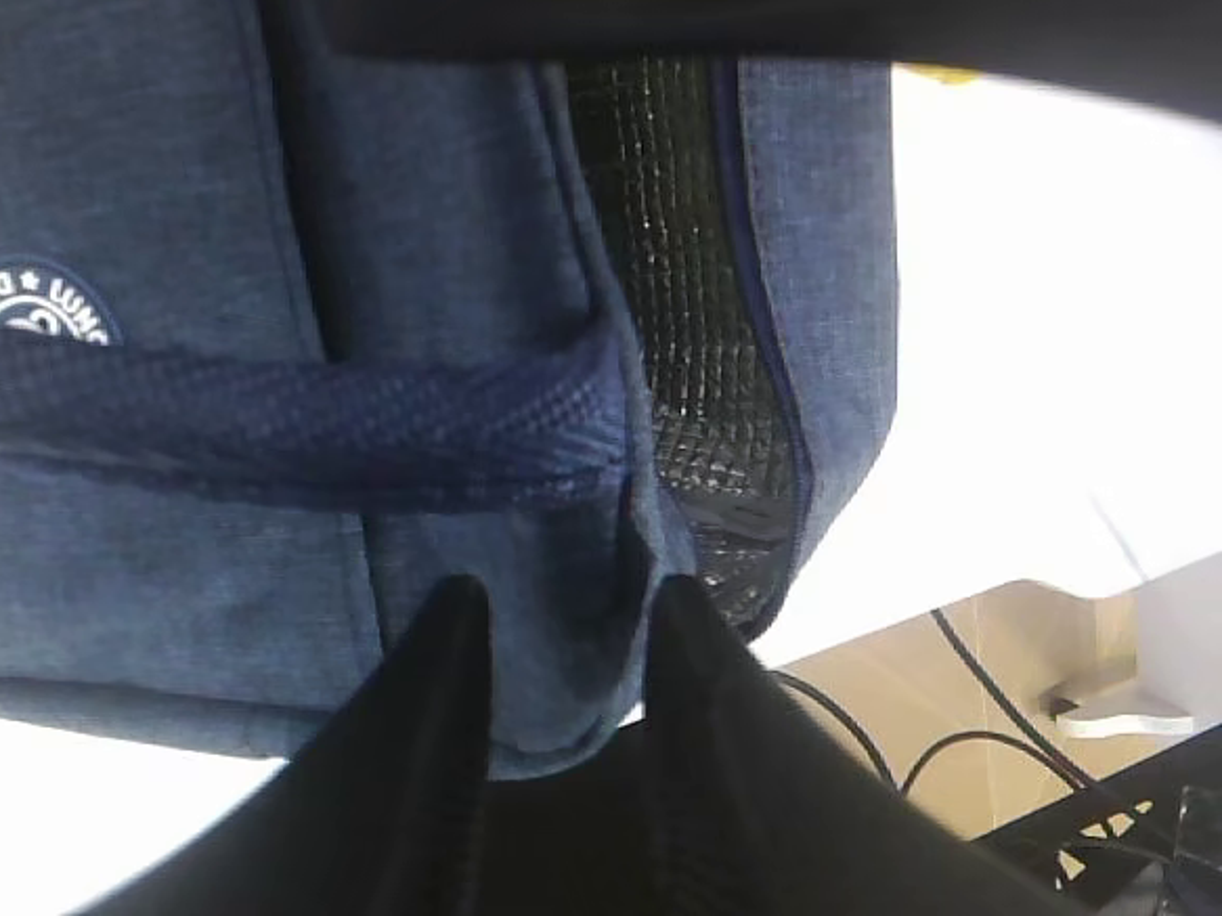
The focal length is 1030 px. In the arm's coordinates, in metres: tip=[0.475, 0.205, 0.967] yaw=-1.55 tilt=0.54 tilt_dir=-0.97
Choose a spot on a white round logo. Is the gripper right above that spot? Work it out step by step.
White round logo: at (36, 296)
Going straight down, the gripper lands at: (571, 650)
Error right in the image ≈ -0.055 m
Error up in the image ≈ 0.040 m
Image right, in the arm's axes = (cos(yaw), sin(yaw)) = (cos(-1.55), sin(-1.55)) = (0.021, -1.000)
Image up, in the arm's axes = (-sin(yaw), cos(yaw)) = (1.000, 0.021)
Move = error right · image right + error up · image up = -0.055 · (0.021, -1.000) + 0.040 · (1.000, 0.021) = (0.039, 0.056) m
New position = tip + move = (0.475, 0.205) + (0.039, 0.056) = (0.514, 0.261) m
Distance to move = √(0.039² + 0.056²) = 0.068 m
Lined up (within 0.02 m)? 0.068 ≥ 0.02, so no
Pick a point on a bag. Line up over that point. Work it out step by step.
Bag: at (162, 131)
Going straight down, the gripper lands at: (571, 650)
Error right in the image ≈ -0.037 m
Error up in the image ≈ 0.066 m
Image right, in the arm's axes = (cos(yaw), sin(yaw)) = (cos(-1.55), sin(-1.55)) = (0.021, -1.000)
Image up, in the arm's axes = (-sin(yaw), cos(yaw)) = (1.000, 0.021)
Move = error right · image right + error up · image up = -0.037 · (0.021, -1.000) + 0.066 · (1.000, 0.021) = (0.065, 0.038) m
New position = tip + move = (0.475, 0.205) + (0.065, 0.038) = (0.540, 0.243) m
Distance to move = √(0.065² + 0.038²) = 0.075 m
Lined up to begin with (within 0.02 m)? 0.075 ≥ 0.02, so no
